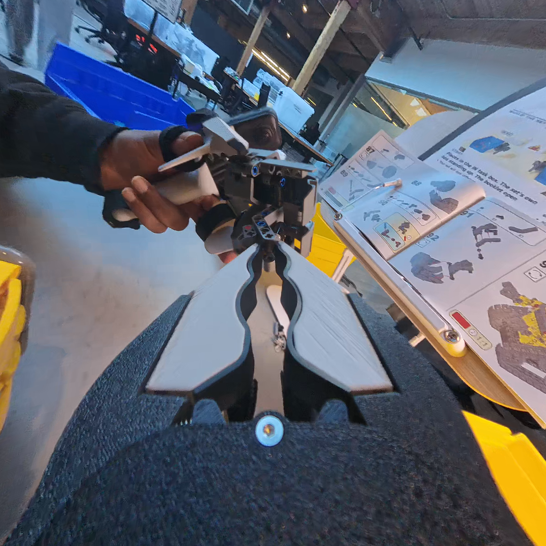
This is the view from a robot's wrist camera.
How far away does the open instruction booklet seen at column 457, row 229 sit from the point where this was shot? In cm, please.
About 26.9 centimetres.
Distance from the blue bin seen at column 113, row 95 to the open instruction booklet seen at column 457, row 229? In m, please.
Approximately 0.685 metres.
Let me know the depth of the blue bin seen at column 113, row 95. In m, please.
Estimated at 0.526 metres.
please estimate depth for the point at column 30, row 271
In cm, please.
The depth is 11.7 centimetres.
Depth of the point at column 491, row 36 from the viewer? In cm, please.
The point at column 491, row 36 sits about 352.9 centimetres away.
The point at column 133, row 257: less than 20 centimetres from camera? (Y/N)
N.
